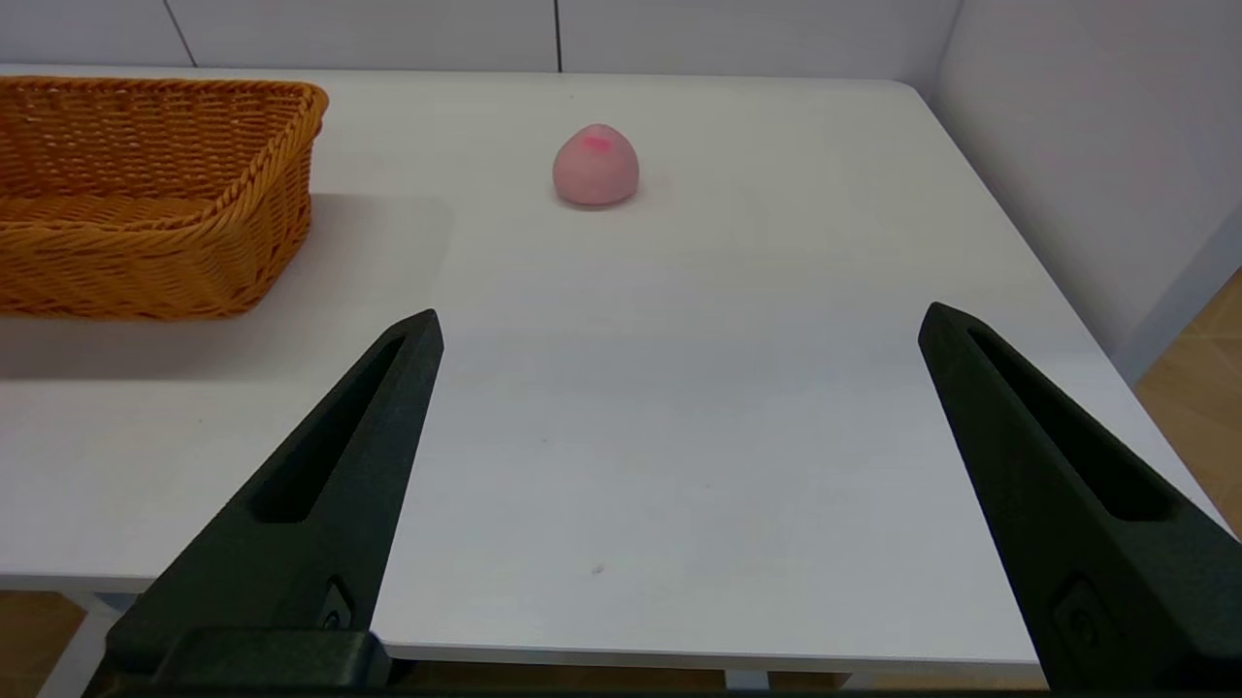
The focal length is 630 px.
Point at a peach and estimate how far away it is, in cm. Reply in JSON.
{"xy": [597, 165], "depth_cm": 45.5}
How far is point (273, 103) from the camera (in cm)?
43.0
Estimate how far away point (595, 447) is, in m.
0.31
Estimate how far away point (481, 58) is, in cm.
65.7
